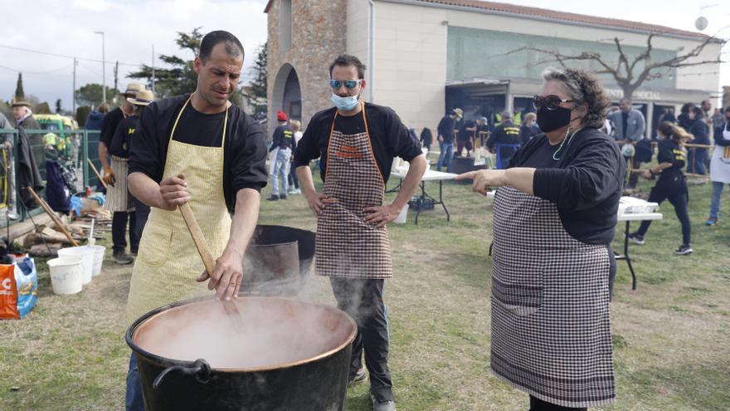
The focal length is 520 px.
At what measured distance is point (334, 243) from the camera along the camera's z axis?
3018 mm

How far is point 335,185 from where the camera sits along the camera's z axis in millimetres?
3037

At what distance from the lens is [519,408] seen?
307 cm

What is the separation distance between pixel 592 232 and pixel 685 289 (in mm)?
4409

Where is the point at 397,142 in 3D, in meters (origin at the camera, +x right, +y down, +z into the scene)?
(0.19, -0.37, 3.04)

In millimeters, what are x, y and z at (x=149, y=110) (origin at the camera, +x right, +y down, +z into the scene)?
(-914, -405, 2205)

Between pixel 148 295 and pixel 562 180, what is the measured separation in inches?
69.8

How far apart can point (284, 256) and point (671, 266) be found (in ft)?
17.7

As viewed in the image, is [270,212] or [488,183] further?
[270,212]

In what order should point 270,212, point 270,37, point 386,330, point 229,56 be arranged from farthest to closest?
point 270,37
point 270,212
point 386,330
point 229,56

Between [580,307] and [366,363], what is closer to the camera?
[580,307]

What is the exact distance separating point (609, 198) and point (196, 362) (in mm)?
1663

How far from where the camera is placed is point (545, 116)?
7.52ft

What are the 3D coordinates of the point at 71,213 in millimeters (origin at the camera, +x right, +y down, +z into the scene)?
(-4385, 124, 7766)

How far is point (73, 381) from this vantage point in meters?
3.29

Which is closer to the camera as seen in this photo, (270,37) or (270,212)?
(270,212)

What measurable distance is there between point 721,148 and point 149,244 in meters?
9.01

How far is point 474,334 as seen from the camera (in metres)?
4.19

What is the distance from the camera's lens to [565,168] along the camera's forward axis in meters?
2.11

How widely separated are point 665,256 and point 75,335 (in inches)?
276

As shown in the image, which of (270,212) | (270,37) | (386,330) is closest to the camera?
(386,330)

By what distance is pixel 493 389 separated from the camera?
10.8 feet

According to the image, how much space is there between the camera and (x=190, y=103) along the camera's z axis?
2.24 m
